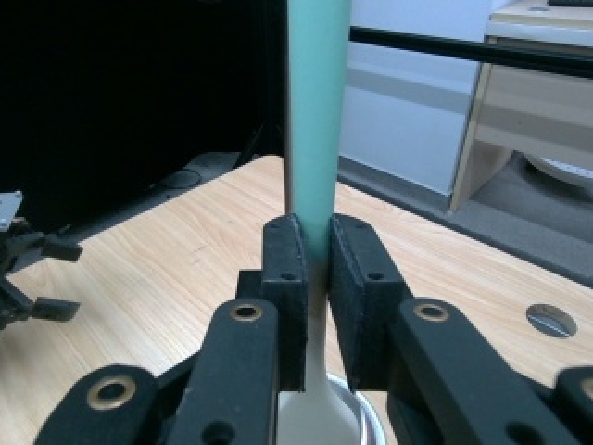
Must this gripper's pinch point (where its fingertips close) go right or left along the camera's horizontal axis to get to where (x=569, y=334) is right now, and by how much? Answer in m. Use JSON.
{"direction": "right", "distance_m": 0.292}

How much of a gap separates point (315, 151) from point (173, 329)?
420 mm

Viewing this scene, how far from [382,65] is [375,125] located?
0.252m

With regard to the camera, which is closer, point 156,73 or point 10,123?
point 10,123

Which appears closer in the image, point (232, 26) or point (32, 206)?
point (32, 206)

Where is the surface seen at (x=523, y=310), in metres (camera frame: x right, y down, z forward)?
(0.262, 0.102, 0.476)

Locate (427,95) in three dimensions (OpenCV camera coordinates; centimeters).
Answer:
(49.6, -48.3, 154.9)

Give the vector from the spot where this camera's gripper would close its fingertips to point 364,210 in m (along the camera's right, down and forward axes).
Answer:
(0.104, -0.026, 0.538)

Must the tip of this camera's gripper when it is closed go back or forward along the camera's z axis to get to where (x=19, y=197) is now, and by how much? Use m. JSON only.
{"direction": "forward", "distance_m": 0.266}

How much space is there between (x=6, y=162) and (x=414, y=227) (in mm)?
1191

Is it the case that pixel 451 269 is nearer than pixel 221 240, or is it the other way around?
pixel 451 269

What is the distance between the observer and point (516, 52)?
1005 mm

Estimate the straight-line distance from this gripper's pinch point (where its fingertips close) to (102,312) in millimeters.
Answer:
449

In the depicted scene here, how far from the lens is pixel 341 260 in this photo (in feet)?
0.295

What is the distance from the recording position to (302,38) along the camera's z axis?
76mm

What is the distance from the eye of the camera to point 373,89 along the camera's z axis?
5.598 feet

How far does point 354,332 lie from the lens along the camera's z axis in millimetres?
80

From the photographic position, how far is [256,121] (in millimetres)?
1879

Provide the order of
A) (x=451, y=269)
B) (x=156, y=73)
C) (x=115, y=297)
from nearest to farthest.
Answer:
1. (x=115, y=297)
2. (x=451, y=269)
3. (x=156, y=73)

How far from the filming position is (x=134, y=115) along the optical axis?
4.672 ft

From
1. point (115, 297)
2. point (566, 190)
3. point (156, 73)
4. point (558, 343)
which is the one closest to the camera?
point (558, 343)

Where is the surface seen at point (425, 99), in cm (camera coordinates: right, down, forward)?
(49.3, -47.4, 156.5)

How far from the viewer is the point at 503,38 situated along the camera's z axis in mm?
1267

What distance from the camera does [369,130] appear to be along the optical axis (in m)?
1.808

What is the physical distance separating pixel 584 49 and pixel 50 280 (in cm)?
139.2

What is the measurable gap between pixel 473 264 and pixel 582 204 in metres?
1.518

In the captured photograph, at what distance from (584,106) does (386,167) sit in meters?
0.750
